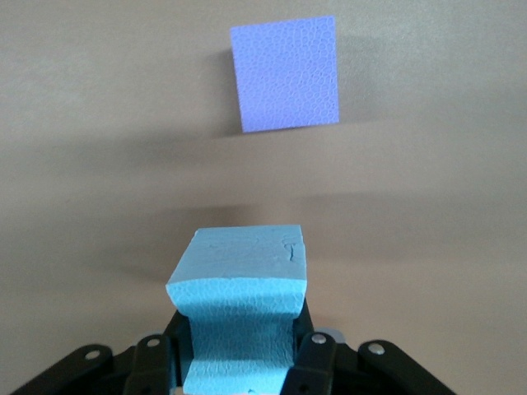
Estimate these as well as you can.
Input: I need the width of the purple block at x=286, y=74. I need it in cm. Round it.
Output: 6cm.
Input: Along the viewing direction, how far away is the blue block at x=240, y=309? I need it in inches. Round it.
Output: 5in.
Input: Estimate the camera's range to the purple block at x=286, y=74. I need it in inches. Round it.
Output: 7in.
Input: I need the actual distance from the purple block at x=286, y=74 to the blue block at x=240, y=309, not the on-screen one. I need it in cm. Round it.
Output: 13cm.
